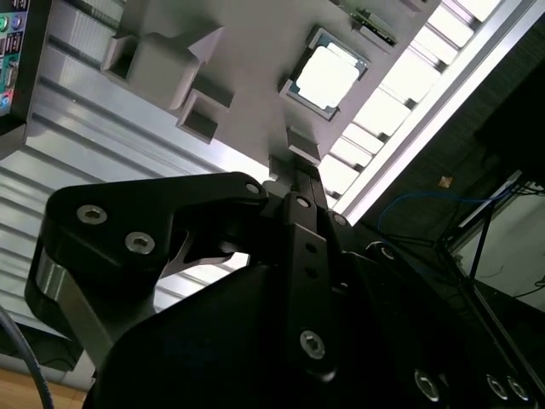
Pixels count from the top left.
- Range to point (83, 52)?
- Around 0.295m.
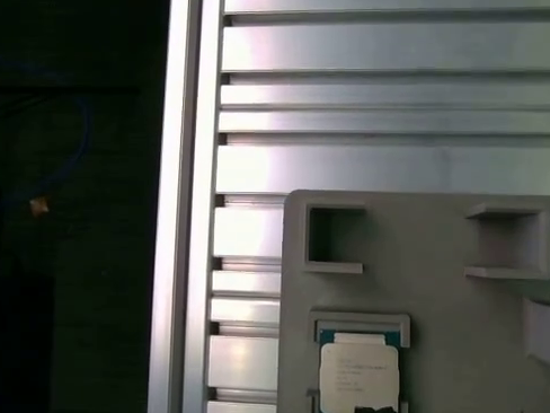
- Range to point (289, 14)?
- Around 0.290m.
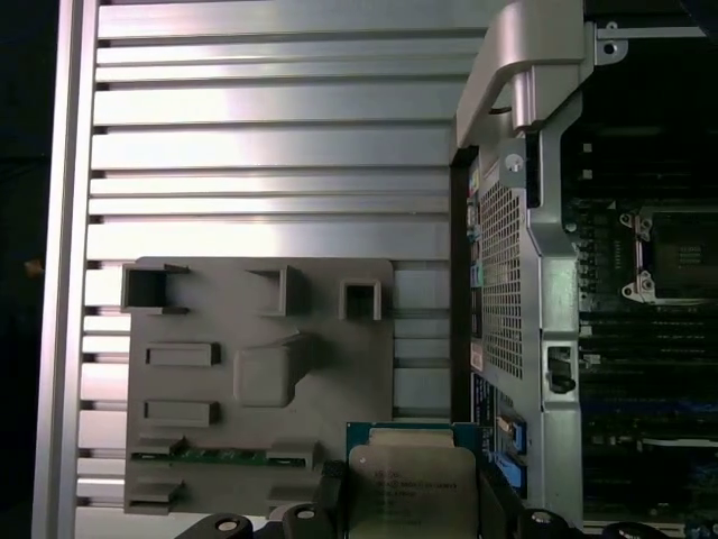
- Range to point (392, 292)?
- Around 0.359m.
